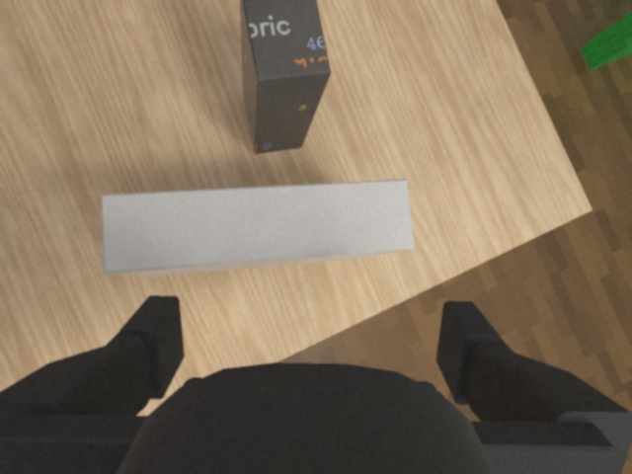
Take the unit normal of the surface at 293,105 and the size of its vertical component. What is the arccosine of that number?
90 degrees.
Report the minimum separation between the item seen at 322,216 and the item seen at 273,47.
0.035 m.
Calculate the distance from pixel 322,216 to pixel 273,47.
0.063 m.
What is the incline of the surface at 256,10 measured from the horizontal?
0 degrees.
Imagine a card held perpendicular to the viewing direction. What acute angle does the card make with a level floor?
11 degrees.
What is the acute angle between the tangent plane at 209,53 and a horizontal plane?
0 degrees.
